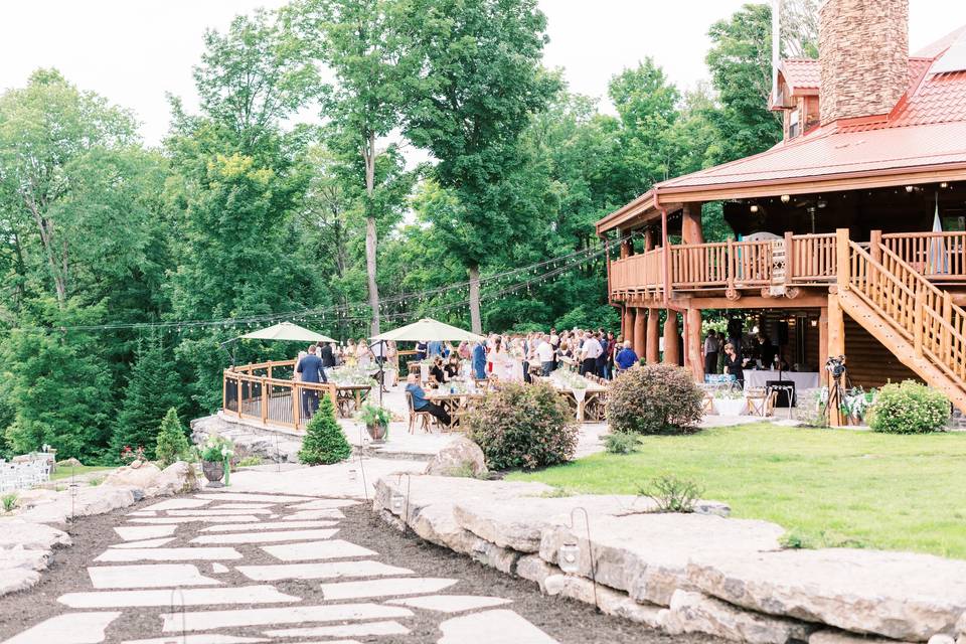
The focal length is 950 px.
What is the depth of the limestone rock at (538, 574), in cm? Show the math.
Endpoints: (517, 559), (562, 588)
Actual size ≈ 38.7 cm
Apparent size = √((562 - 517)² + (588 - 559)²) = 54 px
Distance from the camera = focal length × actual size / apparent size = 950 × 38.7 / 54 = 680.8 cm
